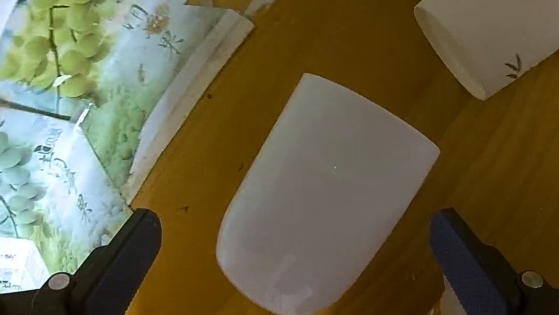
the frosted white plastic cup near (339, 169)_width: 6 cm
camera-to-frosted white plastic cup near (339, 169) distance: 11 cm
